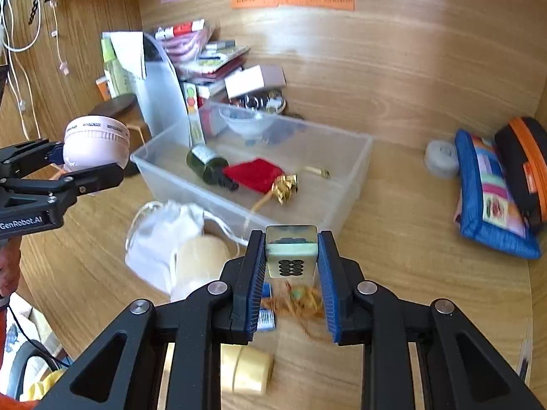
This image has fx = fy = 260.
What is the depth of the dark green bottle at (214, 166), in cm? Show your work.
Actual size ≈ 4.0 cm
Edges: (204, 182), (222, 157)
Size in the image = √((222 − 204)² + (182 − 157)²) = 31 px
Distance = focal length × actual size ÷ size in the image = 260 × 4.0 ÷ 31 = 33.5 cm
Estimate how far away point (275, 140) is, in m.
0.37
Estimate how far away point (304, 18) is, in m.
0.34
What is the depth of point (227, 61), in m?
0.36
